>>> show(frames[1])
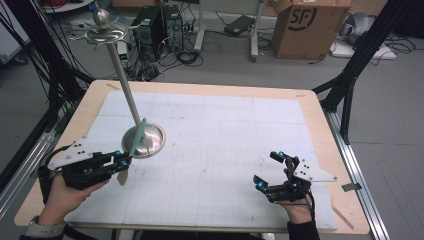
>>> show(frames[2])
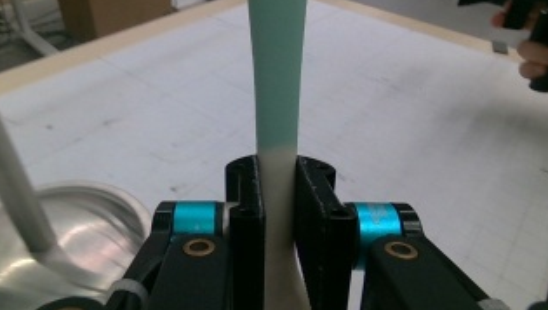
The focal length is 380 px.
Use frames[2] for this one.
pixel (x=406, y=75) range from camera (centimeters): 51.8
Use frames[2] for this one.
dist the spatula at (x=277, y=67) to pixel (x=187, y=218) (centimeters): 3.9
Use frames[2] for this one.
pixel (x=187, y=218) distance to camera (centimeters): 7.6
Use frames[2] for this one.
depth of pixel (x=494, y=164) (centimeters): 38.2
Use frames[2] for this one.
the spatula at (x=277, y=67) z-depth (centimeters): 8.7
